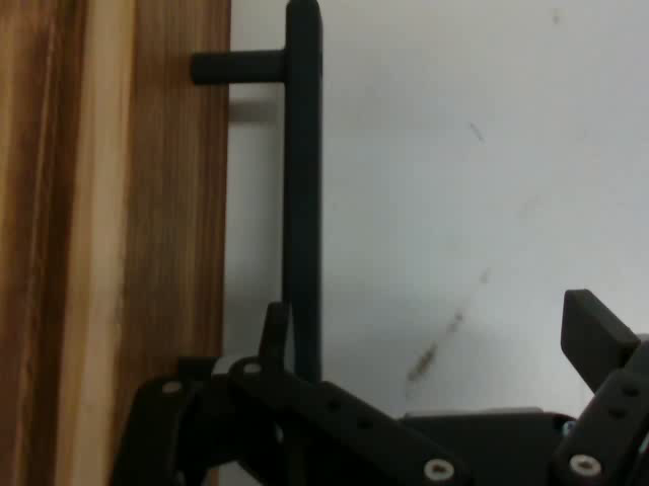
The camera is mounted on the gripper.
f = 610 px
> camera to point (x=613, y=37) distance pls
28.4 centimeters
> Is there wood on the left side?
Yes, there is a striped brown wooden surface on the left.
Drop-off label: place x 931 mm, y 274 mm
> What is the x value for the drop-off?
931 mm
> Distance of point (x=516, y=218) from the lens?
27.6 centimeters
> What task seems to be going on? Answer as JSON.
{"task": "possibly reaching for a black handle"}
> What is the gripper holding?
Nothing that can be seen between its jaws
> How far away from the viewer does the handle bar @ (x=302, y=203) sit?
22.3 centimeters
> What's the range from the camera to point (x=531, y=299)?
26.9 centimeters
